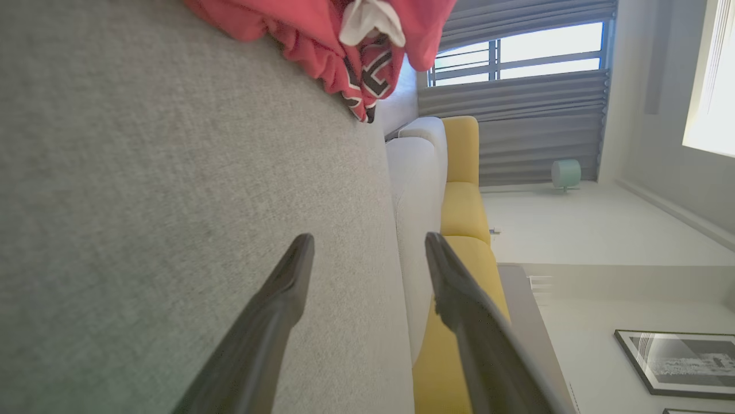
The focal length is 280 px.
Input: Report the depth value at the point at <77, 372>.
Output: 0.074 m
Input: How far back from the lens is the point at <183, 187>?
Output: 0.100 m
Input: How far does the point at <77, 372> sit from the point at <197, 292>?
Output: 0.039 m
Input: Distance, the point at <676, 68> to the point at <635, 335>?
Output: 2.455 m
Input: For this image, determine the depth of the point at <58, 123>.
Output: 0.069 m
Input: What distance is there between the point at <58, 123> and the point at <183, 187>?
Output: 0.037 m
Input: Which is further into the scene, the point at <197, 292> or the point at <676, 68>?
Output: the point at <676, 68>
